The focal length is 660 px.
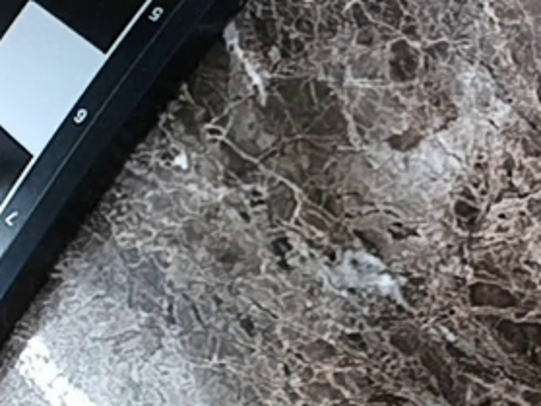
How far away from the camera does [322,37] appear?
0.17 metres

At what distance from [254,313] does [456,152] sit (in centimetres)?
6.3

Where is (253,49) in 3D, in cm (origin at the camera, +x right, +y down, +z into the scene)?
(-0.5, -4.0, 17.1)

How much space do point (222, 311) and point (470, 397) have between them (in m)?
0.06

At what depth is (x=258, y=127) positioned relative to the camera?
0.17 meters

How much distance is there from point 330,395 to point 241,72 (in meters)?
0.09

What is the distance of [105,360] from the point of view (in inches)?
6.70

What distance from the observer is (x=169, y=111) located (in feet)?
0.57

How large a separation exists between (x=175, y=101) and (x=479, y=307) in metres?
0.09

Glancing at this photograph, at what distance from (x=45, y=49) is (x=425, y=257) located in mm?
111

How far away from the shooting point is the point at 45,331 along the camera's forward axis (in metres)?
0.17

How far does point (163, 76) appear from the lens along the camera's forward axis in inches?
6.37

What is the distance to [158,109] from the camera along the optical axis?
0.556 feet

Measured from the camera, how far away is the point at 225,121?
17.0 centimetres

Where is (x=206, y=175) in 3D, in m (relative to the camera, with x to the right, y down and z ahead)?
(-0.016, -0.007, 0.170)

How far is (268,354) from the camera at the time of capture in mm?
161

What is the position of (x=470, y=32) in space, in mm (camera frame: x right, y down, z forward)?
(51, -43, 160)

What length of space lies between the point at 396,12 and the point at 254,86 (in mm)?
41
